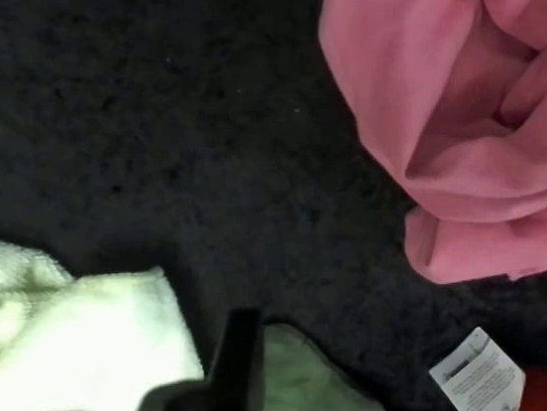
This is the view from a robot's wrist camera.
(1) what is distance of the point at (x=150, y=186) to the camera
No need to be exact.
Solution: around 0.32m
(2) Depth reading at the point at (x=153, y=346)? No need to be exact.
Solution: around 0.31m
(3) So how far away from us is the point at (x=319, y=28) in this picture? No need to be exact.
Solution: around 0.29m
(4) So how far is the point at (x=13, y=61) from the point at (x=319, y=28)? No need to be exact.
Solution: around 0.12m
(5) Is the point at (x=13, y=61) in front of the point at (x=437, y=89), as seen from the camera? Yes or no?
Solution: no
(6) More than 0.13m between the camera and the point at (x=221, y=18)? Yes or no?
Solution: yes
